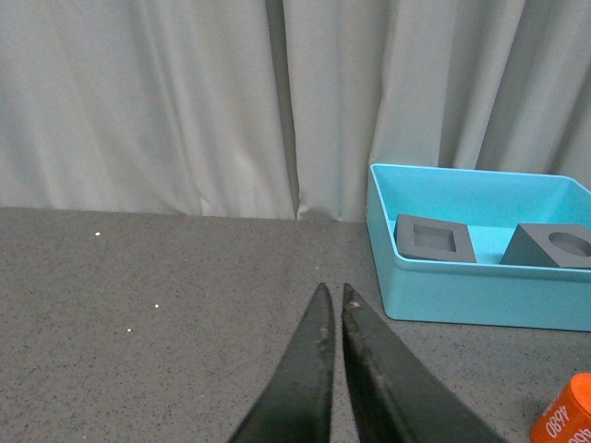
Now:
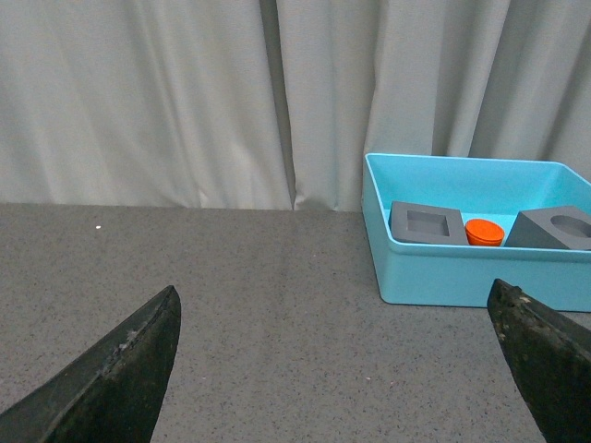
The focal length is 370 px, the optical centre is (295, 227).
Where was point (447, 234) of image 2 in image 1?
[454, 250]
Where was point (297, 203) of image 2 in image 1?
[300, 213]
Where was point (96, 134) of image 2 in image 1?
[97, 139]
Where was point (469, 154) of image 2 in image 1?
[476, 166]
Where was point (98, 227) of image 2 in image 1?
[97, 234]
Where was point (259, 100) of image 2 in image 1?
[263, 108]
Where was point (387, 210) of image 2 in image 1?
[392, 223]
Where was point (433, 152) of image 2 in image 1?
[440, 163]
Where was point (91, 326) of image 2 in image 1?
[88, 338]
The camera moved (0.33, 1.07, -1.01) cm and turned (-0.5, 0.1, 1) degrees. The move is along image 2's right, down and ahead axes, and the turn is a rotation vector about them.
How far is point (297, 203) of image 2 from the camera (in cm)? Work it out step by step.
Match in image 1: (300, 213)
Lens distortion: small
With the camera's turn undone = (300, 213) rotated by (0.5, -0.1, -1) degrees = (299, 210)
Shift in y = 210 - 203 = 7 px, too small to triangulate
Depth by eye ≈ 62.6 cm
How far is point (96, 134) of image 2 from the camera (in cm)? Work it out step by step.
Match in image 1: (97, 139)
Lens distortion: small
With the camera's turn undone = (97, 139) rotated by (0.5, -0.1, -1) degrees = (94, 139)
Shift in y = 139 - 134 = 5 px, too small to triangulate
Depth by eye ≈ 56.5 cm
